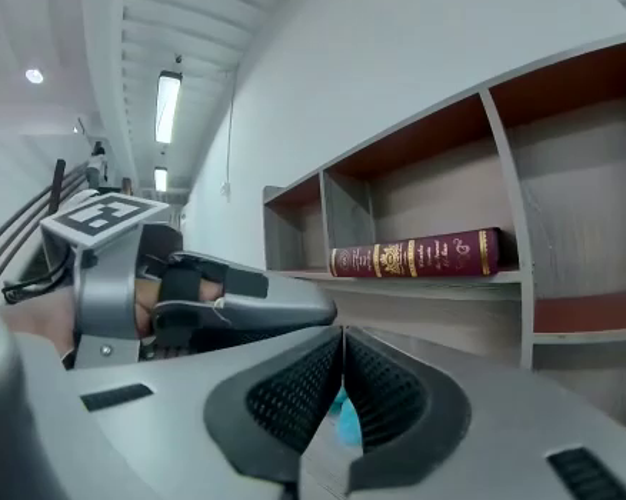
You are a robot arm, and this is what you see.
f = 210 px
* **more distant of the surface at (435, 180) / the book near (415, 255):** surface at (435, 180)
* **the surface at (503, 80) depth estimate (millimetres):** 132
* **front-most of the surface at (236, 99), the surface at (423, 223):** surface at (423, 223)
